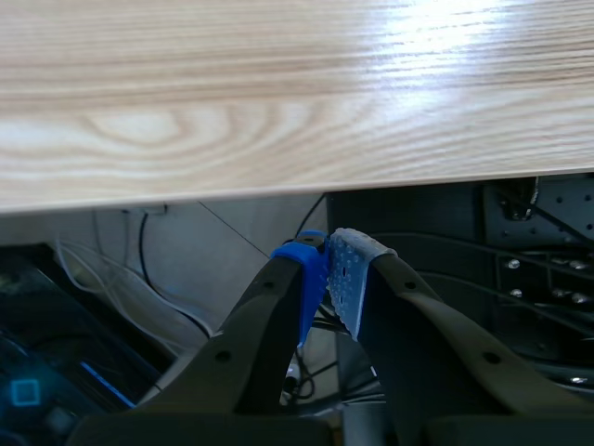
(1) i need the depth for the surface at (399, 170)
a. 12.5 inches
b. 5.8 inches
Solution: b
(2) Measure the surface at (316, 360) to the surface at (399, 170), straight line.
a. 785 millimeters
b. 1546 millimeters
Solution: a
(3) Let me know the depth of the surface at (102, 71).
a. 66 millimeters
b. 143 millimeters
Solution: b
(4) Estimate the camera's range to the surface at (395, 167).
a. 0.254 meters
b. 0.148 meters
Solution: b
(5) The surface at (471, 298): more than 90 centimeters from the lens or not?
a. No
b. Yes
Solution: a
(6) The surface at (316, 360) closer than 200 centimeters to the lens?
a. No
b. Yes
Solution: b
